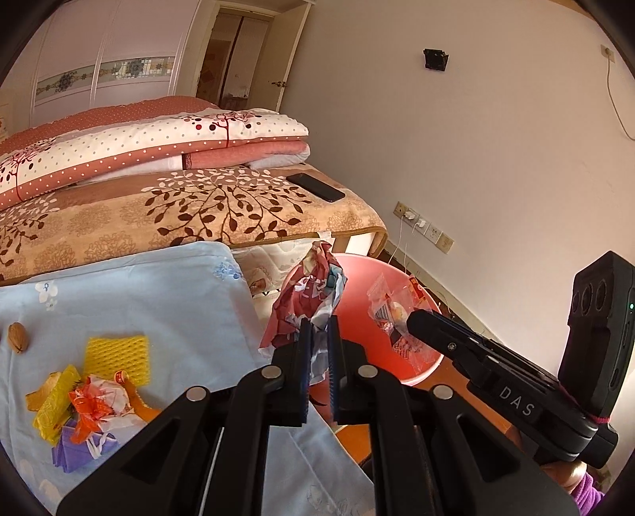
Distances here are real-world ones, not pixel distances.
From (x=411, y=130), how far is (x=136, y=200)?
140.0 cm

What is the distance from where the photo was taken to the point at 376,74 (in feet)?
4.186

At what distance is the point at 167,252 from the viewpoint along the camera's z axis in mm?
302

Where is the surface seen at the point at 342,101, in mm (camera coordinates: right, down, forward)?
(185, -1222, 1577)

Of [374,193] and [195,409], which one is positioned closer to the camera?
[195,409]

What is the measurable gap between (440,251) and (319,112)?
1494 mm

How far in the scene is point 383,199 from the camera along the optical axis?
4.889 feet

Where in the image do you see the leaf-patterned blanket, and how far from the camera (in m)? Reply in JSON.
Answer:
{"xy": [179, 214], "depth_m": 0.382}

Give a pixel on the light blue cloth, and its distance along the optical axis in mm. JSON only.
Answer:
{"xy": [159, 294], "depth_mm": 254}

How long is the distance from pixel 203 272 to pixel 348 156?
1.610m

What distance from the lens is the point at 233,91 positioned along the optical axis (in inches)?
104.27

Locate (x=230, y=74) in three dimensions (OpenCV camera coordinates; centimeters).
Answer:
(-119.7, -255.6, 244.9)

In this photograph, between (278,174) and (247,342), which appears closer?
(247,342)

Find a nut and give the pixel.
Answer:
(18, 336)

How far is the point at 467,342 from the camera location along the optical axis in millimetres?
115

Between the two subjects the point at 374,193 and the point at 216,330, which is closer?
the point at 216,330

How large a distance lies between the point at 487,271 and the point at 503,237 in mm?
193

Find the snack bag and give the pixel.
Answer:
(391,314)

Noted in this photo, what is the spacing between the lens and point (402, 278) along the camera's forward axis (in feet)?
1.206

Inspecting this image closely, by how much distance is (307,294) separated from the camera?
13.8 centimetres

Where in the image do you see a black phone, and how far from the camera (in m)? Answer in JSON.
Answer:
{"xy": [316, 187], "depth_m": 0.603}

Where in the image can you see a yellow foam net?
(117,353)

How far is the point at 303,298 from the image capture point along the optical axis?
0.137 meters
